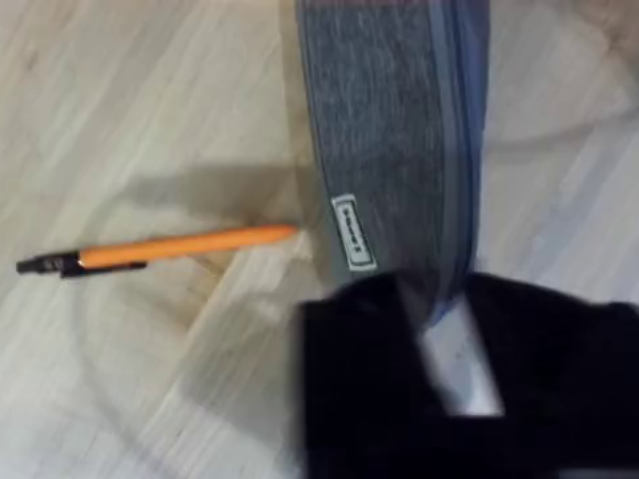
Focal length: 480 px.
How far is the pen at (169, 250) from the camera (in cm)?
25.2
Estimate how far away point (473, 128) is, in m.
0.194
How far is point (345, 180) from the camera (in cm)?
22.7
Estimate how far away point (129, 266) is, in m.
0.260
